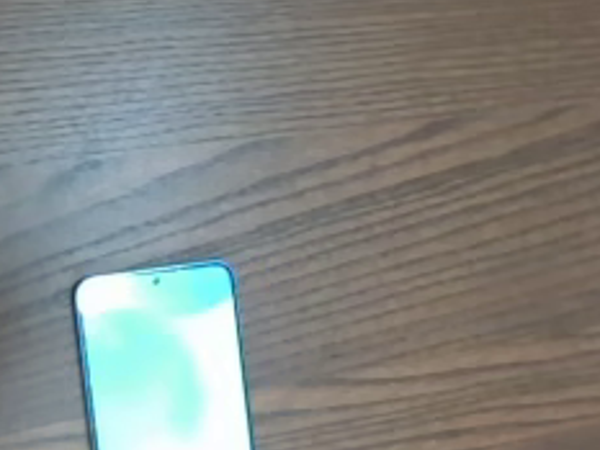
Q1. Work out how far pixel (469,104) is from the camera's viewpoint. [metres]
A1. 0.458 metres

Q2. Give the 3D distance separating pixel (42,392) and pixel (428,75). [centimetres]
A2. 25.1 centimetres

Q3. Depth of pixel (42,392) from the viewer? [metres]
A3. 0.370 metres

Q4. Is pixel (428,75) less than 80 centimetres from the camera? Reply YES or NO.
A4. YES

